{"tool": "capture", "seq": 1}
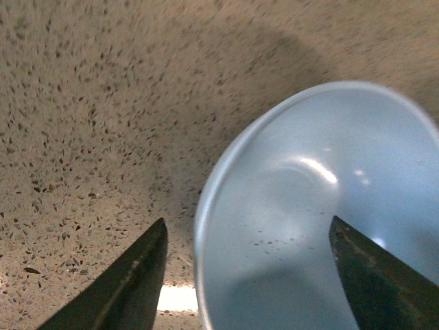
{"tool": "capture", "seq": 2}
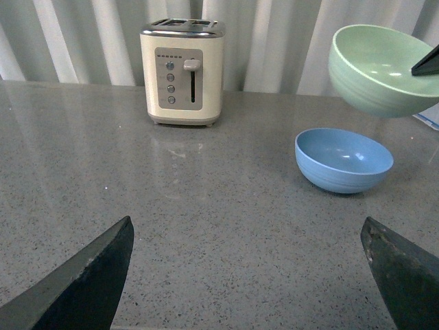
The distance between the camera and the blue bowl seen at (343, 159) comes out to 44.0 centimetres.
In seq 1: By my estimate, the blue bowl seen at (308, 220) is 16.5 centimetres from the camera.
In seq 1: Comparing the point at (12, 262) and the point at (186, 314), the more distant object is the point at (186, 314).
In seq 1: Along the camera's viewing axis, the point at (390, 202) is 14.8 centimetres out.
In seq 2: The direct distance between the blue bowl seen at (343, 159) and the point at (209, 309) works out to 31.9 centimetres.
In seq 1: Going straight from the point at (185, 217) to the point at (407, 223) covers 11.8 centimetres.
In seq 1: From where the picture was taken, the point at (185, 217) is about 14.8 centimetres away.
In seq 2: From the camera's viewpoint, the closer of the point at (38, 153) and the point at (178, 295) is the point at (178, 295).
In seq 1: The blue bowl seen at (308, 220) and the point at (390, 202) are 4.5 centimetres apart.
